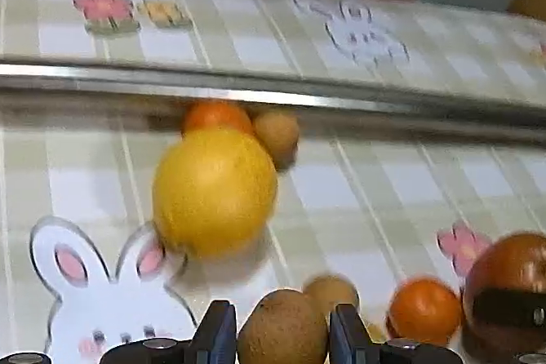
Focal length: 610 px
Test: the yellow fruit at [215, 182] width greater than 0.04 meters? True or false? True.
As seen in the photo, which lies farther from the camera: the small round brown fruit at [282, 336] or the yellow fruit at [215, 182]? yellow fruit
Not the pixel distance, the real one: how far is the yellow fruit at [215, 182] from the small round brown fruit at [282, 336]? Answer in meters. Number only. 0.134
